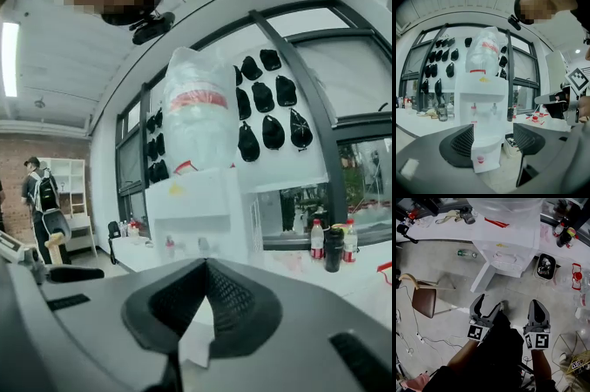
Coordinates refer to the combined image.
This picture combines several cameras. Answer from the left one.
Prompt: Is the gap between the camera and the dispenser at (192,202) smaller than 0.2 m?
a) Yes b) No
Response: b) No

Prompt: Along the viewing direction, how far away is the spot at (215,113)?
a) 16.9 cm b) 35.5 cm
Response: b) 35.5 cm

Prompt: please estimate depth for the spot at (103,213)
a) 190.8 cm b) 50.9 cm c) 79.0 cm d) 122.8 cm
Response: a) 190.8 cm

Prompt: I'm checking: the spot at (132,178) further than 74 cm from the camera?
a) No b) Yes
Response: b) Yes

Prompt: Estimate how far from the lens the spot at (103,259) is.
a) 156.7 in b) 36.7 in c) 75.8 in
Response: c) 75.8 in

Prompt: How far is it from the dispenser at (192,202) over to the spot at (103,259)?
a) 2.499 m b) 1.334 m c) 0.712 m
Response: a) 2.499 m

